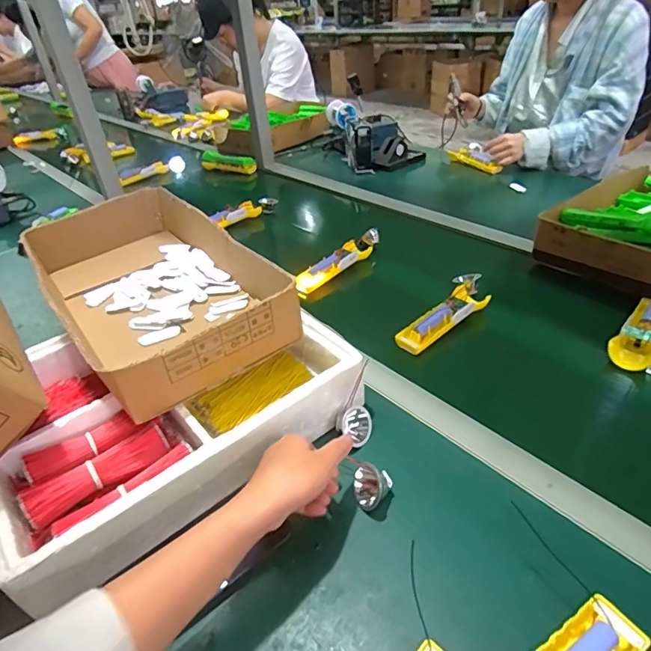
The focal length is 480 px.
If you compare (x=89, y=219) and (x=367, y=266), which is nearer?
(x=89, y=219)

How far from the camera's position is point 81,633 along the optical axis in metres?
0.291

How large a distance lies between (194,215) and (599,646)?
66.3cm

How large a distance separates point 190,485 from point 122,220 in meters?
0.501

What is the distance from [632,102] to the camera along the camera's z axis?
108.0cm

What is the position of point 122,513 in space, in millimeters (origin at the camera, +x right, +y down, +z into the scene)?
(-173, 161, 408)

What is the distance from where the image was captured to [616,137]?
1127 mm

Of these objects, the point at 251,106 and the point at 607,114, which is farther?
the point at 251,106

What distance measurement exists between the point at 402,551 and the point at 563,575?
13.4 centimetres

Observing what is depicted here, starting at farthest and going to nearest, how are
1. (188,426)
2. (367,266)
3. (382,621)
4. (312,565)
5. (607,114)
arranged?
(607,114) → (367,266) → (188,426) → (312,565) → (382,621)

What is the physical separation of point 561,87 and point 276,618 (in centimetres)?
130.9

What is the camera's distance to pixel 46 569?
0.378 meters

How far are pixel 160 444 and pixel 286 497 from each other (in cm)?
18.0

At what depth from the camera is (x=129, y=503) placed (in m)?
0.416

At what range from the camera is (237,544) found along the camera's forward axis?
0.360 metres

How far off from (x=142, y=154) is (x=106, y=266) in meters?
1.421

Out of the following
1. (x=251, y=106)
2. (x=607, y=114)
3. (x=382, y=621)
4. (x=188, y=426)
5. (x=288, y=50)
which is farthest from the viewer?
(x=288, y=50)

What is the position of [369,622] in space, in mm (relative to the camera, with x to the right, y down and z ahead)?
(36, 243, 391)

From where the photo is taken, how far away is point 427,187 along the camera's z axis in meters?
1.460

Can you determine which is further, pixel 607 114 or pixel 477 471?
pixel 607 114

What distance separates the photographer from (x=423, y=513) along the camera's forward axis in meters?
0.468

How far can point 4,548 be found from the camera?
38.8 cm

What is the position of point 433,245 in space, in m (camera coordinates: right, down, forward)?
(0.332, -0.245, 1.469)
